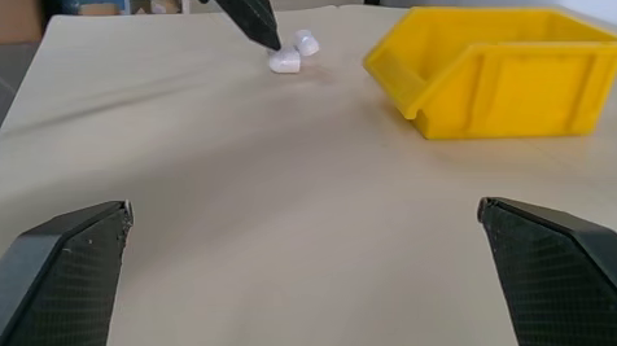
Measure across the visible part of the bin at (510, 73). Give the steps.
True size ~ 18.7 cm
Edge pixels: (370, 73), (616, 73)
Size in pixels = 616 - 370 = 246 px
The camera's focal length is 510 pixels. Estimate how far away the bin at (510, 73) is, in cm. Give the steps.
Distance from the camera = focal length * true size / size in pixels = 510 * 18.7 / 246 = 38.8 cm
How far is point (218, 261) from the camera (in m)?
0.269
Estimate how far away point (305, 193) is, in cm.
33.0
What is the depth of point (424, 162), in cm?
37.5
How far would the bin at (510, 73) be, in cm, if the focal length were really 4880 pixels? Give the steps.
Distance from the camera = focal length * true size / size in pixels = 4880 * 18.7 / 246 = 371.0 cm
